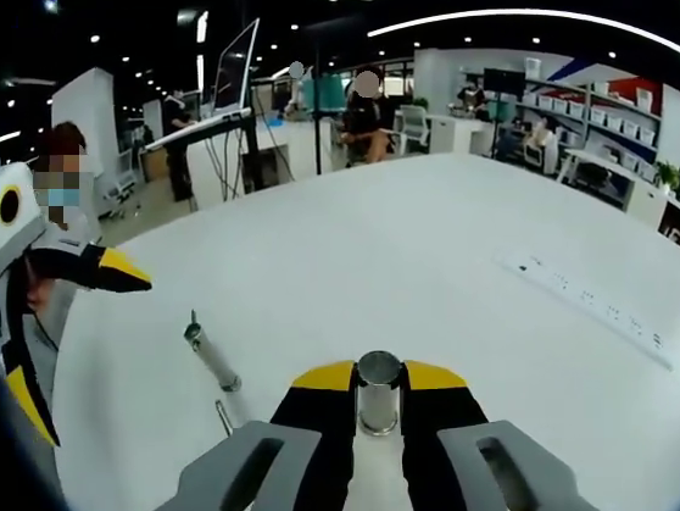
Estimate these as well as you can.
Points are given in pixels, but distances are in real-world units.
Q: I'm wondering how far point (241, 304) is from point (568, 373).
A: 30.8 cm.
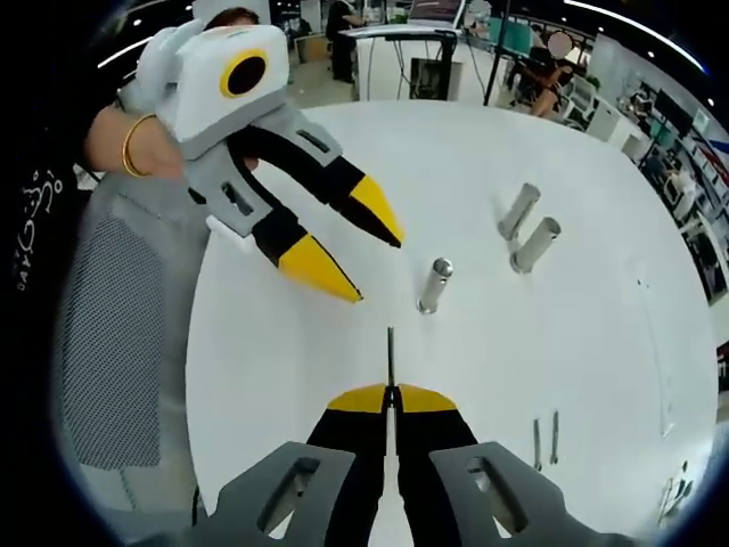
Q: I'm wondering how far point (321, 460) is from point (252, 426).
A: 15.1 cm.
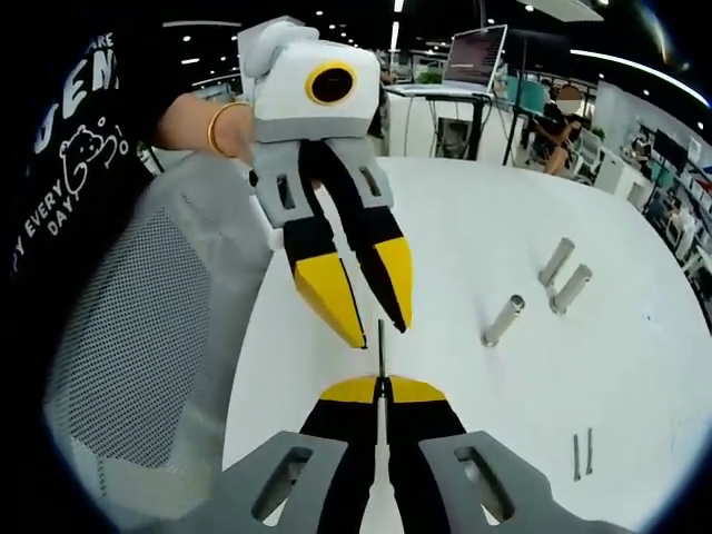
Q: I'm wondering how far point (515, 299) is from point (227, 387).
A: 30.0 cm.
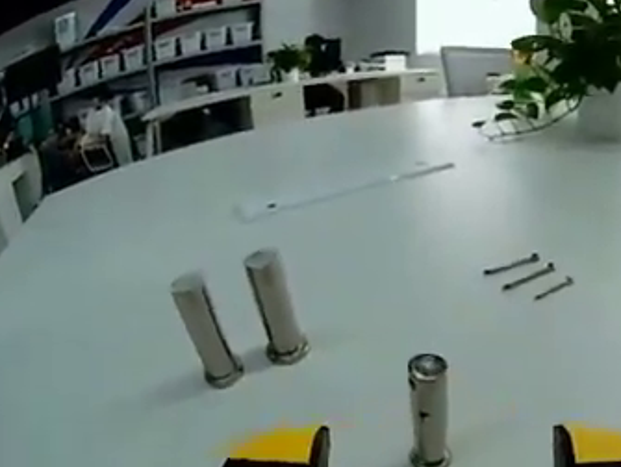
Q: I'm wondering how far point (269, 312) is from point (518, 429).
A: 14.1 cm.
